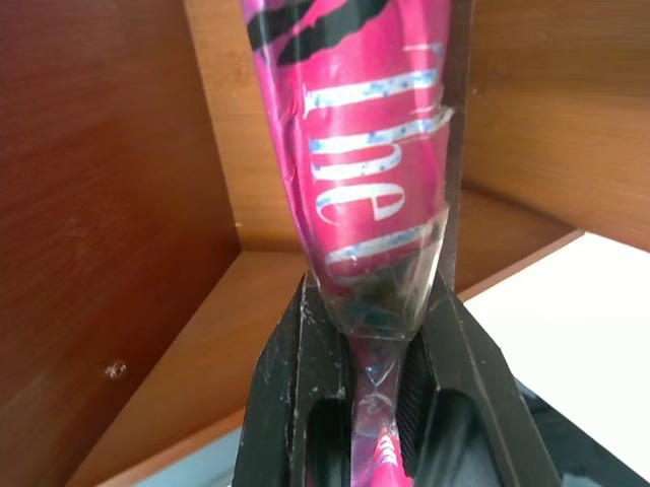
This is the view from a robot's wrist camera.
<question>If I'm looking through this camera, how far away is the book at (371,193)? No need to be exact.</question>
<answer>About 6 cm.</answer>
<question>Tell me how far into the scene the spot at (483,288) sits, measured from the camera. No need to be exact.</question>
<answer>It's about 23 cm away.</answer>
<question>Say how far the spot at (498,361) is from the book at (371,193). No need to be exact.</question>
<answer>About 3 cm, straight-line.</answer>
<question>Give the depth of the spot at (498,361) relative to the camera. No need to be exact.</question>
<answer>6 cm from the camera.</answer>
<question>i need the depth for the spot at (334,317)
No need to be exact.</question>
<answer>Estimated at 7 cm.</answer>
